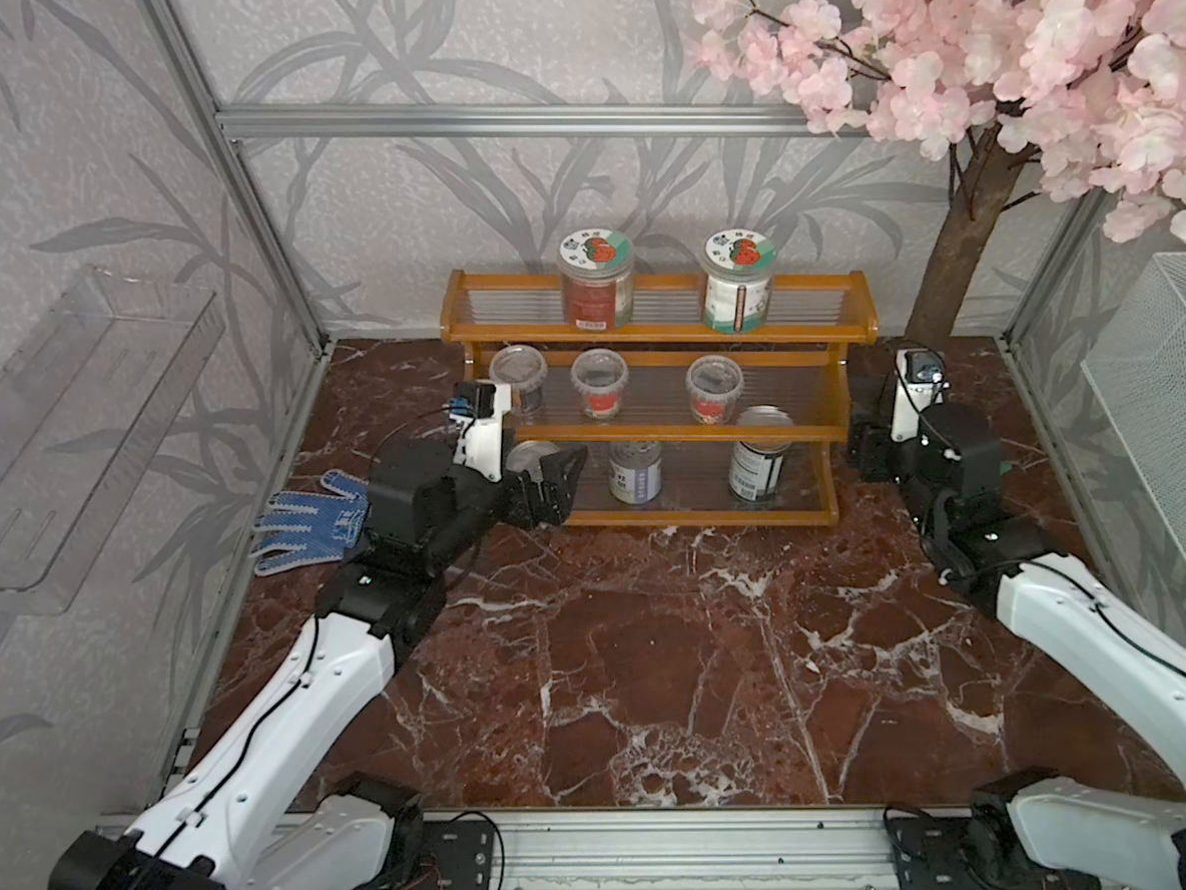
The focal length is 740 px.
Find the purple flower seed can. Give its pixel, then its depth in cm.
(636, 471), 95.7 cm
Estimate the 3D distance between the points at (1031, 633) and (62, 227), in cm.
95.5
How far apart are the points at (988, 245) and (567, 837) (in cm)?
82.2
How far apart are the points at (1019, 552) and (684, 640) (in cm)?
43.8
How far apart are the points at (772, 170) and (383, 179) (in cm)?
55.5
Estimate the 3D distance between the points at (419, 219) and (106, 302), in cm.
42.7
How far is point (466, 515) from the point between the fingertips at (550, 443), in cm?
14.6
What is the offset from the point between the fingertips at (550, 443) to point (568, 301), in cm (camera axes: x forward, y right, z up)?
3.2, 1.6, 15.5
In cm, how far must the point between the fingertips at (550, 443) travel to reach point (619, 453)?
19.7
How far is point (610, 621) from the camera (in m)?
0.923
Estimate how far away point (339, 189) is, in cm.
106.0
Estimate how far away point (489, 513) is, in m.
0.678
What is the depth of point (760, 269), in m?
0.785
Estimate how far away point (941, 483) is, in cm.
63.5
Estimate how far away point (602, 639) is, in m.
0.907
